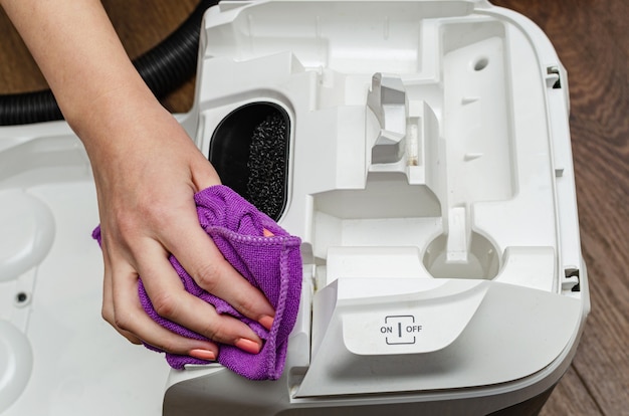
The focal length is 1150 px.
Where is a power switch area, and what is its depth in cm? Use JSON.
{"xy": [411, 321], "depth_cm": 71.4}
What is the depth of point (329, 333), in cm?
71.9
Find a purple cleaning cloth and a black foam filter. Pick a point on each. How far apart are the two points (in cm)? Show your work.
Purple cleaning cloth: pixel (255, 267), depth ≈ 67.8 cm
Black foam filter: pixel (254, 155), depth ≈ 84.2 cm
Gap across the image ≈ 7.5 cm
Depth gap = 84.2 - 67.8 = 16.4 cm
Straight-line distance = sqrt(gap across the image^2 + depth gap^2) = sqrt(7.5^2 + 16.4^2) = 18.0 cm
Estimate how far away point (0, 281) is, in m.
0.96
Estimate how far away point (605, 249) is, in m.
1.09
